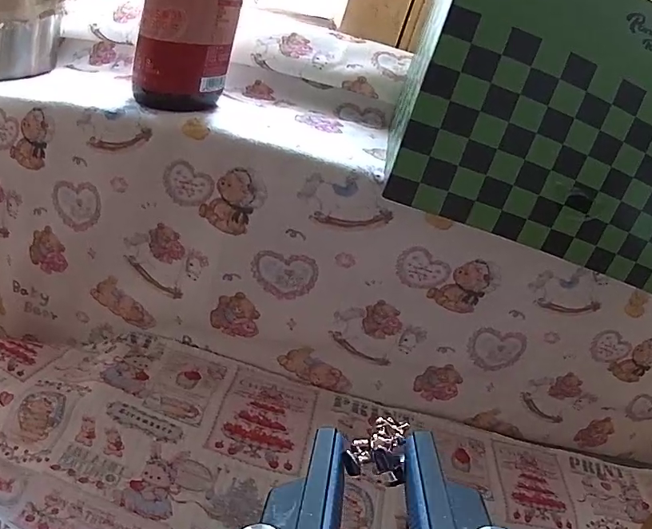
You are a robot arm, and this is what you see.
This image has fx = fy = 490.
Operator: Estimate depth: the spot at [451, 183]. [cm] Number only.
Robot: 20.7
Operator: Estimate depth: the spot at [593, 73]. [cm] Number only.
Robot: 17.1
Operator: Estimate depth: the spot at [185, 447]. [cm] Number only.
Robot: 23.8
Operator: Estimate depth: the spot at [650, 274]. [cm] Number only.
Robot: 21.2
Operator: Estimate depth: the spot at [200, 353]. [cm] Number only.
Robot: 30.1
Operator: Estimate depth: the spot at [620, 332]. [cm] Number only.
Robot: 25.5
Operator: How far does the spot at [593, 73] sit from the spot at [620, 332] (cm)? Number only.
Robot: 16.2
